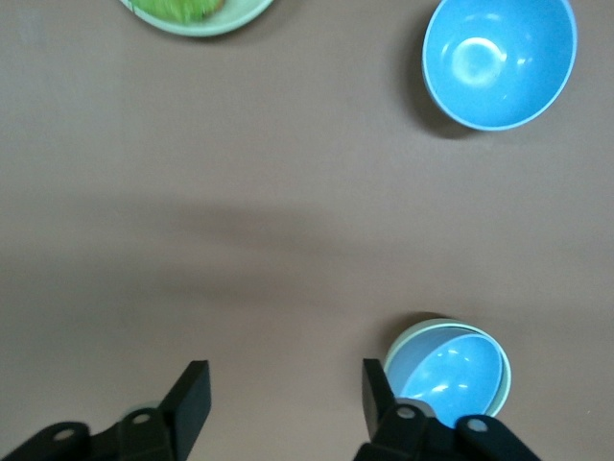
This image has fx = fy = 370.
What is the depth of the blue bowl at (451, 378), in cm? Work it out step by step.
Actual size ≈ 13.3 cm
Opposite edges: (396, 340), (505, 401)
Size in the image = √((505 − 396)² + (401 − 340)²) = 125 px
Distance from the camera = focal length × actual size / size in the image = 370 × 13.3 / 125 = 39.4 cm
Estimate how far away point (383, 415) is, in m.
0.11
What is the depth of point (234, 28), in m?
0.35
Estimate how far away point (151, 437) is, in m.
0.10
